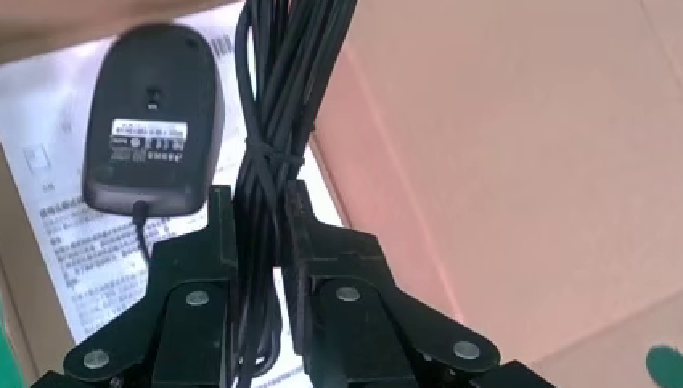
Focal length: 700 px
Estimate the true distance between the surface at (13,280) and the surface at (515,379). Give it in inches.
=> about 9.8 in
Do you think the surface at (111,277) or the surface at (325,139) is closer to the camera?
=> the surface at (111,277)
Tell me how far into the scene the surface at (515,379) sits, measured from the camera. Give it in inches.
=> about 4.0 in
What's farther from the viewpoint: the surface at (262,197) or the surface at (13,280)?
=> the surface at (13,280)
